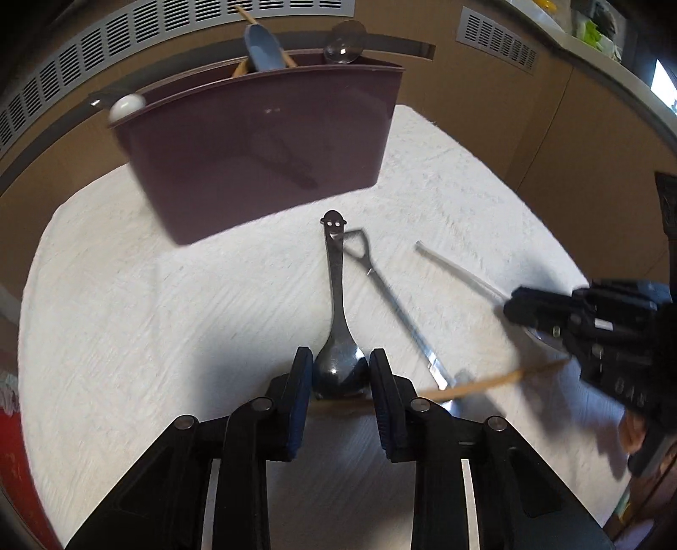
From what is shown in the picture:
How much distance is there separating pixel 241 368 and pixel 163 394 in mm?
50

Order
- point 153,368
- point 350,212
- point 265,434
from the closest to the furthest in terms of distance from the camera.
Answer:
point 265,434
point 153,368
point 350,212

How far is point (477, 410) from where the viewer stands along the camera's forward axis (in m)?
0.116

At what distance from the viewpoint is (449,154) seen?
10.11 inches

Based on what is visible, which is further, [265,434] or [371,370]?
[371,370]

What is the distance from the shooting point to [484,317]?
0.147m

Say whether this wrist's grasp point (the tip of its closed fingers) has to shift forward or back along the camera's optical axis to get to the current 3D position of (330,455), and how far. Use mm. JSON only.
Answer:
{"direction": "back", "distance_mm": 27}

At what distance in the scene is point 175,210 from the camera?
0.447ft

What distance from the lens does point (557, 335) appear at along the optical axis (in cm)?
10.4

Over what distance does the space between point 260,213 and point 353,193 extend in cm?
7.5

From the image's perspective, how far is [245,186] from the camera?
0.493 feet

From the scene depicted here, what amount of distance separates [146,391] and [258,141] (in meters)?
0.157

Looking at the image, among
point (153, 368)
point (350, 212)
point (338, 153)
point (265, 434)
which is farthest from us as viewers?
point (350, 212)

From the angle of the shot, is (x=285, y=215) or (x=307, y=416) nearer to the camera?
(x=307, y=416)

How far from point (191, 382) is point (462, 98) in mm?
582

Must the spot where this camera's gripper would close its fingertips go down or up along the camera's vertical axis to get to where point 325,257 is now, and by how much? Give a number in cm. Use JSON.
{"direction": "up", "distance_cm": 5.3}

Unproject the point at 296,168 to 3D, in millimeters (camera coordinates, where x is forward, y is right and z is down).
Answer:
(158, -28, -78)

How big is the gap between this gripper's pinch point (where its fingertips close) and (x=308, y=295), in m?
0.039

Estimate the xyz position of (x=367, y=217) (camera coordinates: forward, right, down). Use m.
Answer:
(0.186, 0.021, -0.051)

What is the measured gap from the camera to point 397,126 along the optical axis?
0.933ft

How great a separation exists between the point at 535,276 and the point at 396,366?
0.147 meters

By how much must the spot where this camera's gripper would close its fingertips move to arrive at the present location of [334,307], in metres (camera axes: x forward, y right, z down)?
(0.015, -0.003, -0.023)

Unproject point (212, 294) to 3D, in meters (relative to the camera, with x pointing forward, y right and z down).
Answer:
(0.144, -0.077, 0.005)

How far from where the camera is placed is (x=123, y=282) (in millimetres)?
142

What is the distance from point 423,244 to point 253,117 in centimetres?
13.7

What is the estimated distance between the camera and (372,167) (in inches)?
7.48

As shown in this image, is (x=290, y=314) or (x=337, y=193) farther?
(x=337, y=193)
